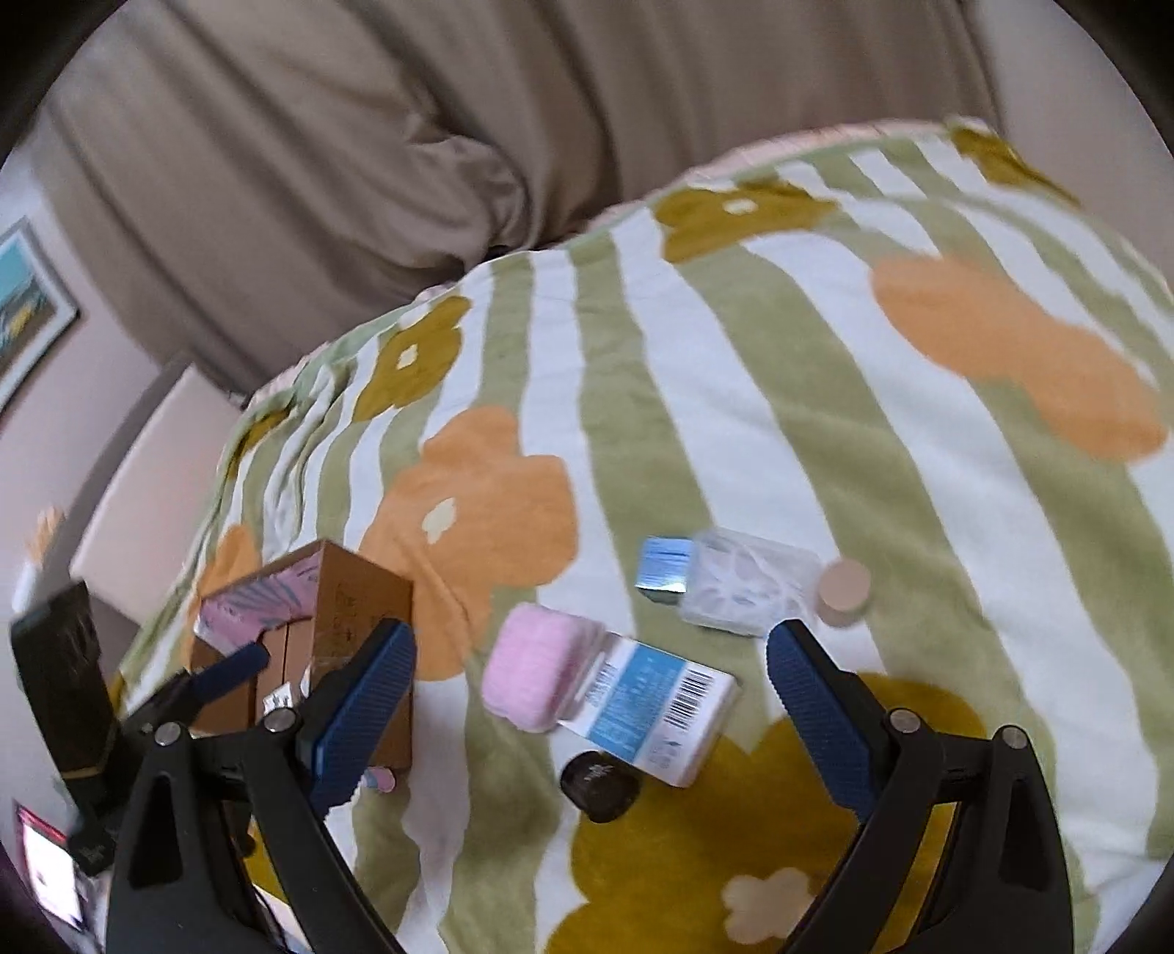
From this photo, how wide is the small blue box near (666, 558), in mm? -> 29 millimeters
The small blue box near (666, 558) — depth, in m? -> 0.265 meters
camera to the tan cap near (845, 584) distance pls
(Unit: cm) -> 21.9 centimeters
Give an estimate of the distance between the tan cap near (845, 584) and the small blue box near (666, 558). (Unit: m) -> 0.108 meters
